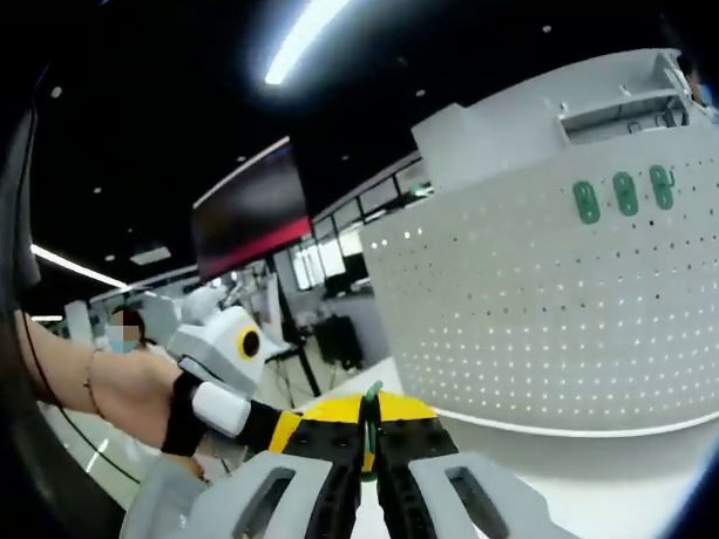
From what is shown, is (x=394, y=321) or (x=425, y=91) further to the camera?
(x=425, y=91)

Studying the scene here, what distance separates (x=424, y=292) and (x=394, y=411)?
0.296m

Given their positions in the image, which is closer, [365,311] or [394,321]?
[394,321]

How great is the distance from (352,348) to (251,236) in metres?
2.178

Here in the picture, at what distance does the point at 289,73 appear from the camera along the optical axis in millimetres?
1335

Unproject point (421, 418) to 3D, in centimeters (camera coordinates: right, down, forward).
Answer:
(2.2, 5.5, 7.7)

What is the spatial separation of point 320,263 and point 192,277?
3.189 metres

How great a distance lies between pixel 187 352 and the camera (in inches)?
5.62

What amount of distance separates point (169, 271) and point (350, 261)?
188.64 inches

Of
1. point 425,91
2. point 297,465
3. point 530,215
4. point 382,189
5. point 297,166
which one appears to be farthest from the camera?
point 382,189

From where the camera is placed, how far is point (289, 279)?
5.523 m

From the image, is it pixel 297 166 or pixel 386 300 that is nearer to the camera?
pixel 386 300

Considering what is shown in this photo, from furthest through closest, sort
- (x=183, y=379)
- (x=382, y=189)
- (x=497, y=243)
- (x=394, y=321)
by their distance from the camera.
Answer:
1. (x=382, y=189)
2. (x=394, y=321)
3. (x=497, y=243)
4. (x=183, y=379)

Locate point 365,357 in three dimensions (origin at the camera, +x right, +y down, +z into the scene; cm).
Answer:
(6.2, 100.4, 269.9)

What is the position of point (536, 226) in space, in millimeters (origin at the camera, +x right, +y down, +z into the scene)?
(192, -49, 219)

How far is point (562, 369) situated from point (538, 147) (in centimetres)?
266.7

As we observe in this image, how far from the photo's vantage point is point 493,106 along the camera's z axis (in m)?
2.058

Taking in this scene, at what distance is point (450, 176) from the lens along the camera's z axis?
2566mm

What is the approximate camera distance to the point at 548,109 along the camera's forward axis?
1.584m

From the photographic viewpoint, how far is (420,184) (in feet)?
11.910

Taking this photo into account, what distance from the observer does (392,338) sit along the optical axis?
45.2 centimetres

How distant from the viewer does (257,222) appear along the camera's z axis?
0.744 m

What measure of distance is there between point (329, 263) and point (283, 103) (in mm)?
3865
